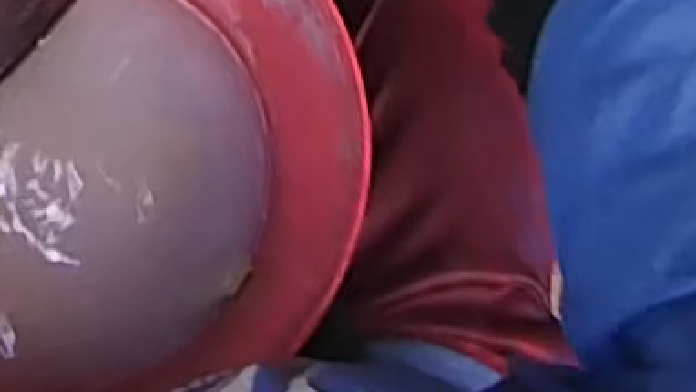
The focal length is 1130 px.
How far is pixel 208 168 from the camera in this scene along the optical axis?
71.6 cm

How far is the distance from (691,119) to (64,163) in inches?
19.16

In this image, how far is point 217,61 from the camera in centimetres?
72.3

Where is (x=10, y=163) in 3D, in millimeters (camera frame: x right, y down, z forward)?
(-208, -20, 678)

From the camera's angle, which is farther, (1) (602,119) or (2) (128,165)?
(2) (128,165)

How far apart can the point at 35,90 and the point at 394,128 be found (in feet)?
0.729

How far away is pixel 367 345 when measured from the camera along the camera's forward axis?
64.0cm

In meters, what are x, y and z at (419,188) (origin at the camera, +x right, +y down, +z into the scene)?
(0.040, -0.004, 0.660)

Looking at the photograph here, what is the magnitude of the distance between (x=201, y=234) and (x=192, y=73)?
0.336 ft

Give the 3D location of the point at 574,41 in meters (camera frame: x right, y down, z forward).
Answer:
(0.059, -0.041, 0.303)

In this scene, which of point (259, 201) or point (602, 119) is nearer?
point (602, 119)

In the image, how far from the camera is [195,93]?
0.715 m

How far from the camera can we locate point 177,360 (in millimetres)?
659

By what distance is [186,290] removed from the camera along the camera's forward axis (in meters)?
0.708

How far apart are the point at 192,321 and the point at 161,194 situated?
0.082 m

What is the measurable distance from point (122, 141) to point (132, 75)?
0.138 feet

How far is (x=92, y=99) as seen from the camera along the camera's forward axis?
27.30 inches

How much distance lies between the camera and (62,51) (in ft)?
2.263

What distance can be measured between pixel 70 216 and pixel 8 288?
0.192 feet

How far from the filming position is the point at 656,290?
261 mm
